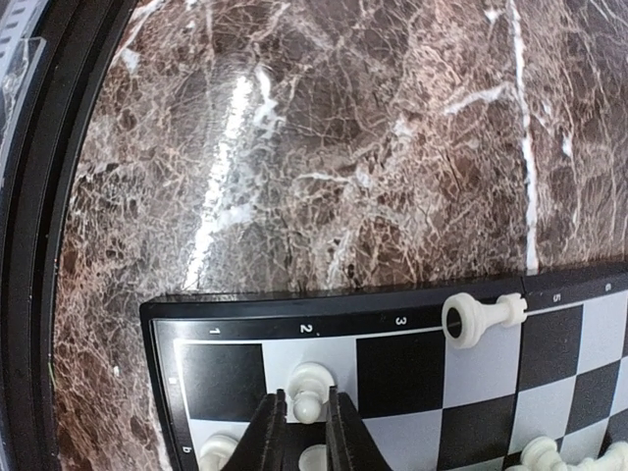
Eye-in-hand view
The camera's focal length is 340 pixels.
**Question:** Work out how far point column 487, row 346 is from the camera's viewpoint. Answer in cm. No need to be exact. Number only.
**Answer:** 10

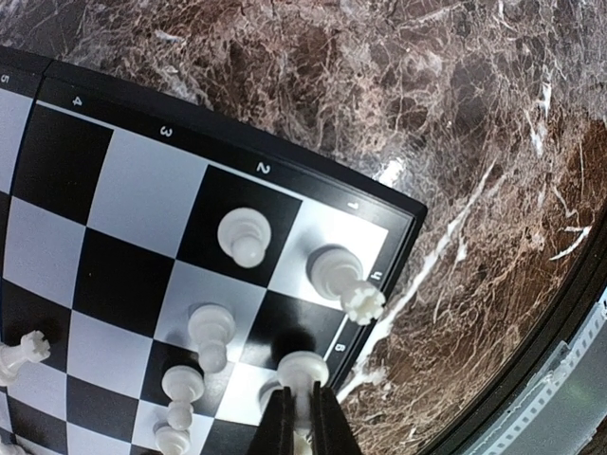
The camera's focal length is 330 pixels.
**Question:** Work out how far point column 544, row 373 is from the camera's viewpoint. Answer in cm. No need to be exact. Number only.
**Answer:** 19

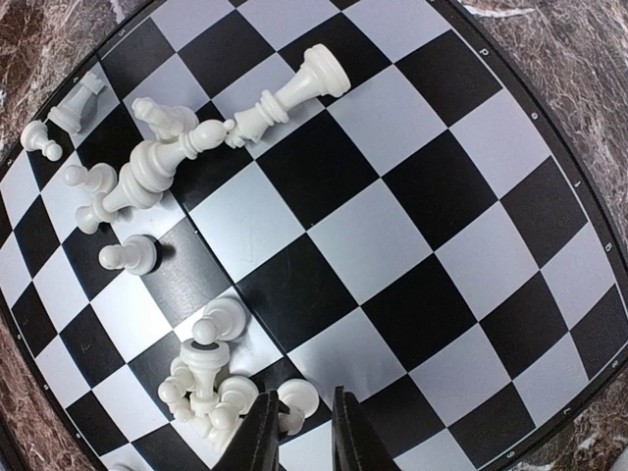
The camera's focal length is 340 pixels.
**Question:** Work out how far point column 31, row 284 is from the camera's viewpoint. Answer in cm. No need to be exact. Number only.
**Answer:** 13

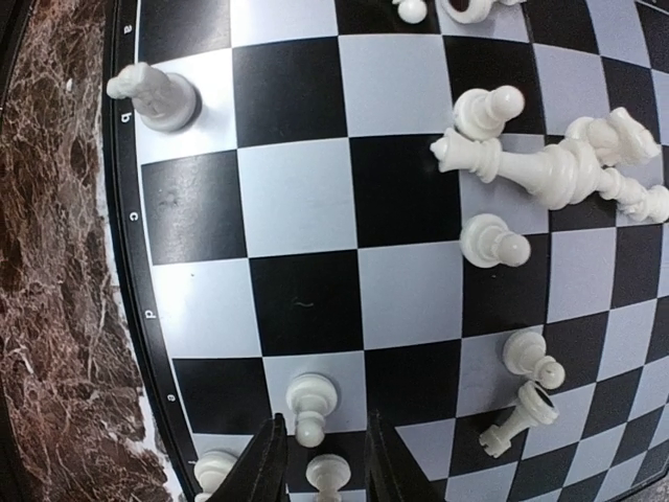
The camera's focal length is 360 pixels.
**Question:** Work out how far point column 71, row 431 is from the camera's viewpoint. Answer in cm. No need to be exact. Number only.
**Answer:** 14

